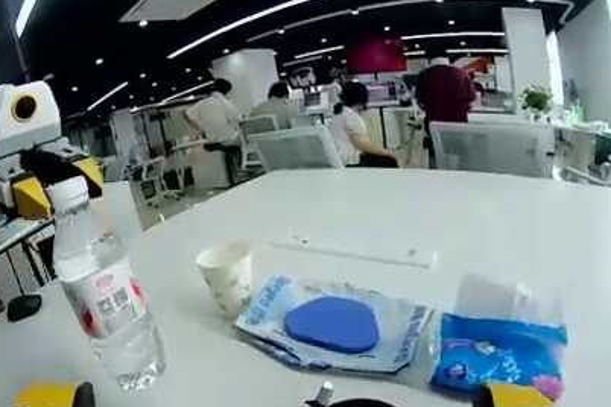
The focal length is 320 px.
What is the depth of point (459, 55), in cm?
423.3
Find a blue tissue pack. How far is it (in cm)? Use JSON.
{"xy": [500, 351], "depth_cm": 23.5}
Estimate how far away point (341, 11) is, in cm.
420.5
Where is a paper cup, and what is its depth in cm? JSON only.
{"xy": [227, 275], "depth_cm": 39.7}
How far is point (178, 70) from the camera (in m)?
5.291
